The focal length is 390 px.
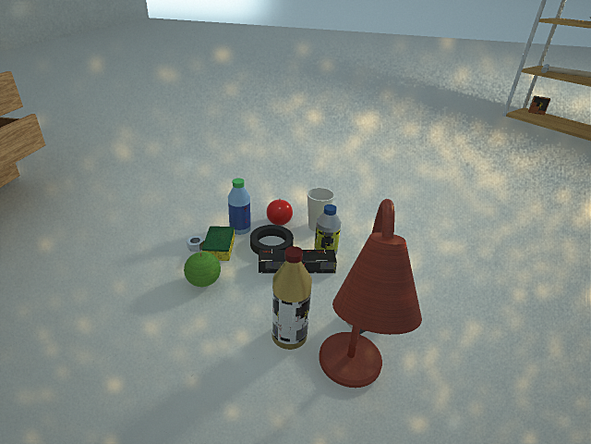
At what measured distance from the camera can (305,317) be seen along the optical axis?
2.300ft

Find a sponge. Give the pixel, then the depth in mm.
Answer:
(220,241), 947 mm

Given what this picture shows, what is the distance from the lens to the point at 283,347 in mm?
731

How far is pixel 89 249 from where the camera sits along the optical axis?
0.955 meters

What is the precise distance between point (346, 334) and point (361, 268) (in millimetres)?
358

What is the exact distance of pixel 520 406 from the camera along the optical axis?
655 mm

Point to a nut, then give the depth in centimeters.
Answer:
(195, 243), 96.0 centimeters

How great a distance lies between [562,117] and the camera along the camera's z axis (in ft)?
6.633

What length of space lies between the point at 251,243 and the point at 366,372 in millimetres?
432

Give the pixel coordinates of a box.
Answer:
(310, 261)

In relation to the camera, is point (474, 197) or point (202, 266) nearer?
point (202, 266)

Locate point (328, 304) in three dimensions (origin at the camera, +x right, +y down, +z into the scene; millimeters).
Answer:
(71, 178, 834)

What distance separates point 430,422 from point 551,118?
6.434 ft

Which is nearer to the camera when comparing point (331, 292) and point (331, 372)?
point (331, 372)

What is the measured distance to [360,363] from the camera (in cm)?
69.2

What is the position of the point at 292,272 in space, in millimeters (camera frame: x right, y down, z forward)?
(-5, 85, 649)

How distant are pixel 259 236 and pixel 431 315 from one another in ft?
1.507

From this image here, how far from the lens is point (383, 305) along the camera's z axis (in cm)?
41.2

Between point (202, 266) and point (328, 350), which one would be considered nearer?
point (328, 350)

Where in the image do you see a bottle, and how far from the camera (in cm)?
(328,229), 92.2 cm

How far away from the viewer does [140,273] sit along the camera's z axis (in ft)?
2.921
